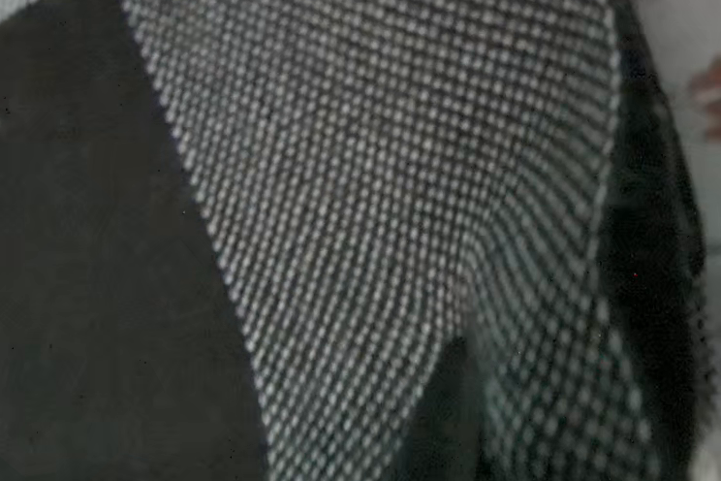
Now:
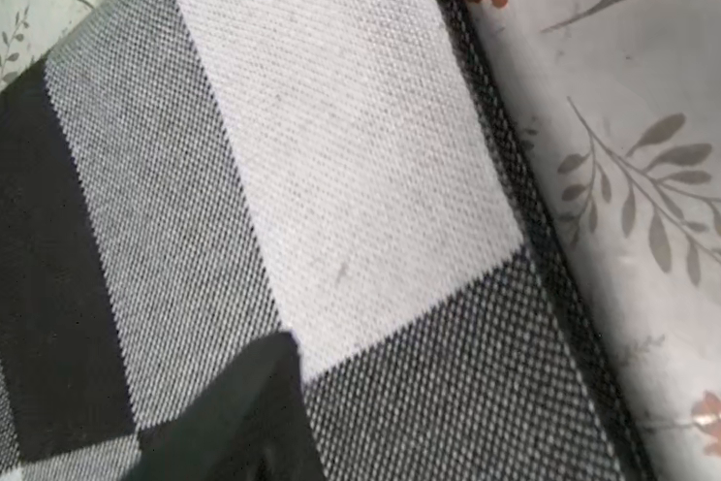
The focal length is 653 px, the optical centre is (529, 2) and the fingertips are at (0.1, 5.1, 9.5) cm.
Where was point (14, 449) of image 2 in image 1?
out of view
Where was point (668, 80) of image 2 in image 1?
out of view
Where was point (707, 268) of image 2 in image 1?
out of view
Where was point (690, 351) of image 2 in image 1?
[699, 6]
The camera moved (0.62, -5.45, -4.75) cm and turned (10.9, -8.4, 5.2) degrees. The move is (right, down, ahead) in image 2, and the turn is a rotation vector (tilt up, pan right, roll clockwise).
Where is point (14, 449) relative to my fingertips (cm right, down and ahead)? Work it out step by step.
In image 1: out of view, so can't triangulate
Depth by eye ≈ 23.7 cm
Right of the camera ≈ -18.7 cm
Down from the camera ≈ 15.2 cm
Offset = (right, down, depth) - fingertips = (-18.7, 15.2, 23.7) - (0.1, 5.1, 9.5) = (-18.8, 10.1, 14.2) cm
Between the fingers? no
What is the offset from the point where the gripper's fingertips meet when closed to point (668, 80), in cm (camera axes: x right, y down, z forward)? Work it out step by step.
In image 1: out of view, so can't triangulate
Depth by eye ≈ 14.5 cm
Right of the camera = (x - centre x) * depth / focal length = (668 - 529) * 14.5 / 653 = 3.1 cm
Down from the camera = (y - centre y) * depth / focal length = (80 - 2) * 14.5 / 653 = 1.7 cm
Offset = (right, down, depth) - fingertips = (3.1, 1.7, 14.5) - (0.1, 5.1, 9.5) = (3.0, -3.4, 5.0) cm
Between the fingers? no
